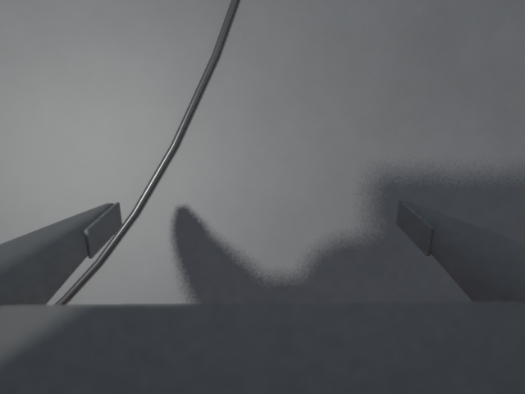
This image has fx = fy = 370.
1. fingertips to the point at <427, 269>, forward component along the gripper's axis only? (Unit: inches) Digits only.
1.5
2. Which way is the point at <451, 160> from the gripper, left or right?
right
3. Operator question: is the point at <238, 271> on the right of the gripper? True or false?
false
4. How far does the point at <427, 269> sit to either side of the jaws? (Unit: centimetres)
8.7 to the right
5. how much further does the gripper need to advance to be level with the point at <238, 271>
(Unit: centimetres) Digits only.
3.4
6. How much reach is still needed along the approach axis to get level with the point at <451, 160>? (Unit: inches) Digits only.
2.1
